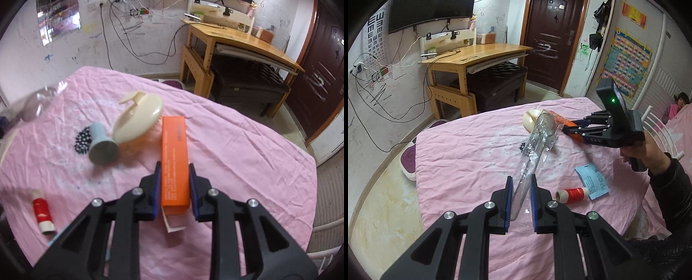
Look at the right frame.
- depth of the spot at (490, 108): 1.088 m.
- distance from the spot at (512, 58) to the orange box at (569, 124): 1.155 m.
- the orange box at (569, 124) depth from viewpoint: 0.278 m.
- the spot at (522, 243) depth value: 0.143 m.
- farthest of the cream brush at (529, 120) and the spot at (516, 72): The spot at (516, 72).
- the spot at (424, 193) to the cream brush at (529, 120) straight line: 0.253 m.
